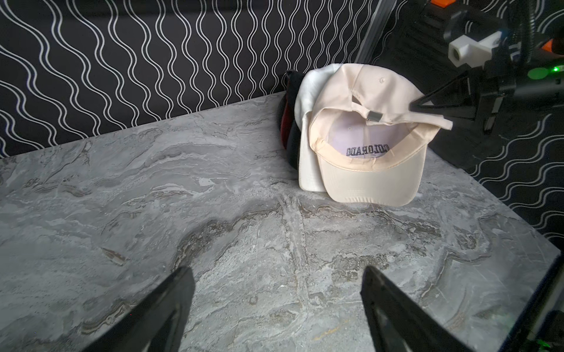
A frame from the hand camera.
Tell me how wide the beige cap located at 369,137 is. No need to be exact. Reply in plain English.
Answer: The width across the beige cap located at 369,137 works out to 22 cm.
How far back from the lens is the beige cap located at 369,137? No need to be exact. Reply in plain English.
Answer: Measured from the camera, the beige cap located at 369,137 is 38 cm away.
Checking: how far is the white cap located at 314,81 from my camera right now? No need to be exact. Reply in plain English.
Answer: The camera is separated from the white cap located at 314,81 by 38 cm.
